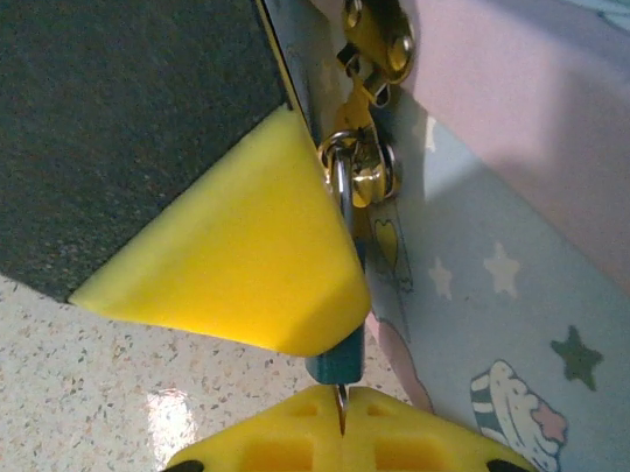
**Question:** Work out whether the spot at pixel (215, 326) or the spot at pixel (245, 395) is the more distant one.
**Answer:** The spot at pixel (245, 395) is further.

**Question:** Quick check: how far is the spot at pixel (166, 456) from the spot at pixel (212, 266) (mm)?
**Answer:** My estimate is 139mm.

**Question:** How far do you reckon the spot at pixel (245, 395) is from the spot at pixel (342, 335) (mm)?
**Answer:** About 109mm.

